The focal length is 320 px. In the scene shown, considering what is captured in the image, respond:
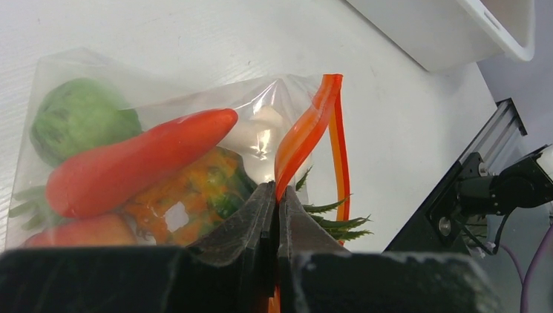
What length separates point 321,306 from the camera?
31 mm

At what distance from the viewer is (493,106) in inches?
25.75

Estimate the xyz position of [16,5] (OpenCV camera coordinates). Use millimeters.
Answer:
(-218, -127, 276)

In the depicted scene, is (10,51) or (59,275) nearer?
(59,275)

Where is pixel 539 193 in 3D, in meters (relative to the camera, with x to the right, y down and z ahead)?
(0.366, 0.051, 0.430)

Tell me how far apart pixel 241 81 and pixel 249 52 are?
4.1 centimetres

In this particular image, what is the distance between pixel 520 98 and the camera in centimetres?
67.4

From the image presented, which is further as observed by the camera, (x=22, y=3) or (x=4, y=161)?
(x=22, y=3)

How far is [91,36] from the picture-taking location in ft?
0.98

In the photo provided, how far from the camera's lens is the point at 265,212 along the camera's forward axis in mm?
109

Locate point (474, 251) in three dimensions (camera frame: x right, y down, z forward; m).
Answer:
(0.339, 0.162, 0.535)

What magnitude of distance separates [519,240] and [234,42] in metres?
0.66

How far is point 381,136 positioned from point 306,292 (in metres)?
0.47

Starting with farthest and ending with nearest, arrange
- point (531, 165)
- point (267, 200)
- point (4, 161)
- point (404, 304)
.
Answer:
1. point (531, 165)
2. point (4, 161)
3. point (267, 200)
4. point (404, 304)

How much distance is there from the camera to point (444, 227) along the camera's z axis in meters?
0.50

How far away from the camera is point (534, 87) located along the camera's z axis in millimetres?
649

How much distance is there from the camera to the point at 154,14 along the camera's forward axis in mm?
331

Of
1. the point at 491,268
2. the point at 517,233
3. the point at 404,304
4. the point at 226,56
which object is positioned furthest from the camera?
the point at 517,233

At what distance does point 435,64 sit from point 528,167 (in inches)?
8.19

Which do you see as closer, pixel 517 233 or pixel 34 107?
pixel 34 107

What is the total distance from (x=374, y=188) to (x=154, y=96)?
0.30 m

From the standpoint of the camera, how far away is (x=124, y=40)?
31.3 cm

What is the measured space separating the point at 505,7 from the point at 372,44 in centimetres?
22.6
